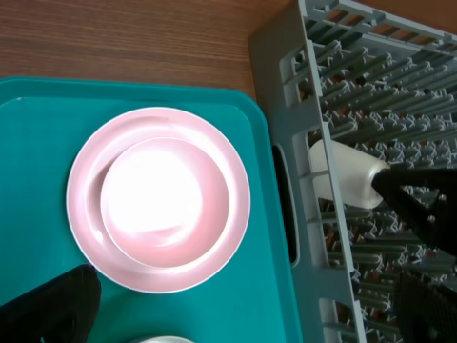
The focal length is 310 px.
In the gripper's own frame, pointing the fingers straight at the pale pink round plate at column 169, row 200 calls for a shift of 0.08 m left and 0.10 m down.
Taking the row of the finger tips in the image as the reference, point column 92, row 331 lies below it.
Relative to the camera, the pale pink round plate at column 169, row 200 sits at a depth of 0.32 m.
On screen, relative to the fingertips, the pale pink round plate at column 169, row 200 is higher.
